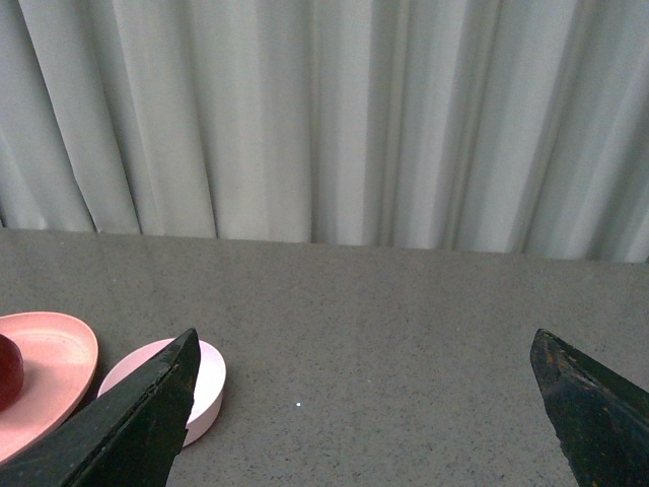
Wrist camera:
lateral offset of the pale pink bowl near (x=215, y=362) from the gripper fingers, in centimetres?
Left: 12.8 cm
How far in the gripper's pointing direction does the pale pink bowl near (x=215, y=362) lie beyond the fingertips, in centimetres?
24.0 cm
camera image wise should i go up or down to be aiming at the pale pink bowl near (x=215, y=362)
Down
